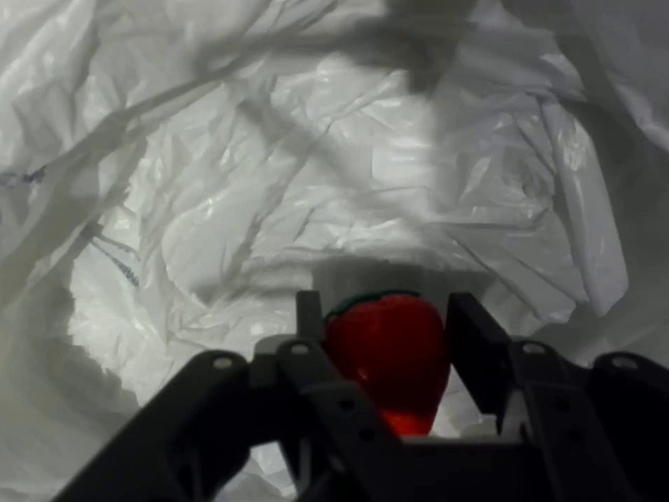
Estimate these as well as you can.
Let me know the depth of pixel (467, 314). 15.3 cm
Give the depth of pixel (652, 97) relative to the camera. 14.6 cm
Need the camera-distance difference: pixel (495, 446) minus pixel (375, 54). -5.5 cm
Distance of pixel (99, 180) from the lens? 16.9 cm
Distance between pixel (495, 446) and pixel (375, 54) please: 11.1 cm
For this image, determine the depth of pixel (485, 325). 14.5 cm
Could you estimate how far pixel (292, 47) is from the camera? 15.1 cm
